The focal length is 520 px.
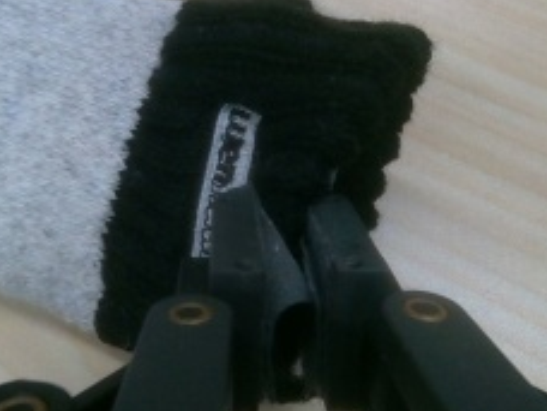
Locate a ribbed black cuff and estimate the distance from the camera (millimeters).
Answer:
(284, 109), 118 millimeters

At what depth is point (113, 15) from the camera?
161 mm

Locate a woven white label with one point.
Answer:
(224, 176)

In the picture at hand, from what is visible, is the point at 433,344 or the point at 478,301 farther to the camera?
the point at 478,301

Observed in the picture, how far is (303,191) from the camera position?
10.5 centimetres

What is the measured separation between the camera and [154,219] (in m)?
0.122

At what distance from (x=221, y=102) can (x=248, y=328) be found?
6.5 centimetres

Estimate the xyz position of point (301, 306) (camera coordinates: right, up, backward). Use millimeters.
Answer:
(4, -17, -88)

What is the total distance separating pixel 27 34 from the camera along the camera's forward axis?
160 mm

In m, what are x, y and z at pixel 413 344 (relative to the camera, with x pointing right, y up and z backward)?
(0.017, -0.017, -0.065)

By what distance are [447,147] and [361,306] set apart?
0.319ft

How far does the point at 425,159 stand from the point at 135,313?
96 millimetres

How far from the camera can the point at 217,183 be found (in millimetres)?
118

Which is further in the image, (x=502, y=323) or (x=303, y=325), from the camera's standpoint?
(x=502, y=323)

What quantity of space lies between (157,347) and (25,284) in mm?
81

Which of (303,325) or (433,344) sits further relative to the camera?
(303,325)

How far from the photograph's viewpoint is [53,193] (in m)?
0.132

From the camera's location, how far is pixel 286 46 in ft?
0.397

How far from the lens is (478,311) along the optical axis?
14.8 centimetres
